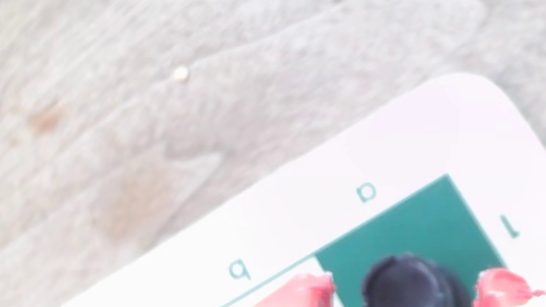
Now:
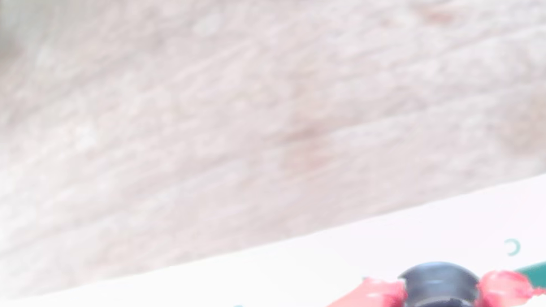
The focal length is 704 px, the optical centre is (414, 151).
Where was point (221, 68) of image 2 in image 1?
out of view
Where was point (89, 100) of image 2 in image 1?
out of view
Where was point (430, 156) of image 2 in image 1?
[56, 261]
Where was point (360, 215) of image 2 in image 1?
out of view
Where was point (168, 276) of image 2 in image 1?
out of view
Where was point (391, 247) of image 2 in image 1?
out of view
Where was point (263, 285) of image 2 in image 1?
out of view
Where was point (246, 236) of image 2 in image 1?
out of view
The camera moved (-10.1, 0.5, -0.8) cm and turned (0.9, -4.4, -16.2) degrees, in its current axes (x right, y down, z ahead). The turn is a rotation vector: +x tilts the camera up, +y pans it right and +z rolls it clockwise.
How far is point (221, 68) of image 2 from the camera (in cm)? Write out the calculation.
Match in image 1: out of view, so can't triangulate
Estimated depth ≈ 21.1 cm
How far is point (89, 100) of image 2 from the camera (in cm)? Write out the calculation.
Match in image 1: out of view, so can't triangulate
Estimated depth ≈ 21.3 cm
